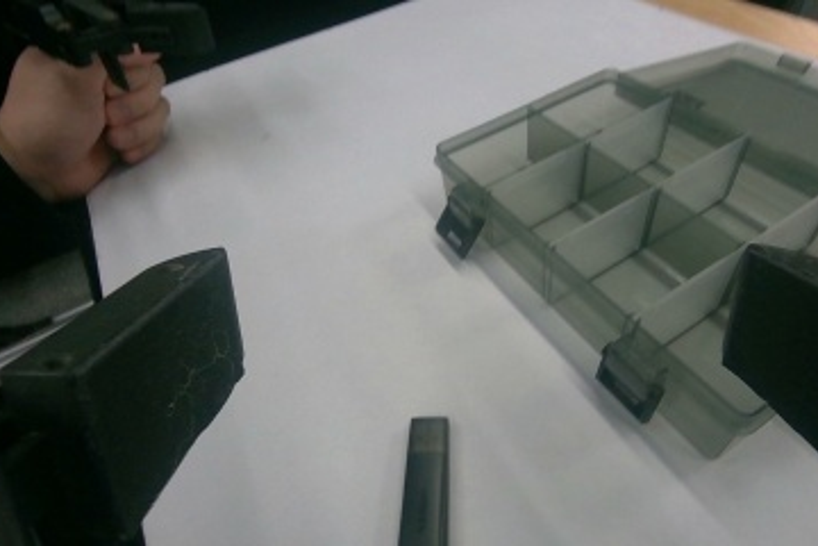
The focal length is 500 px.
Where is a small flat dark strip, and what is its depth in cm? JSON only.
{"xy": [423, 478], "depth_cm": 18.4}
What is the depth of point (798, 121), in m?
0.311
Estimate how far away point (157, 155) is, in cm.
37.5
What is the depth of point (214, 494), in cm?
19.8
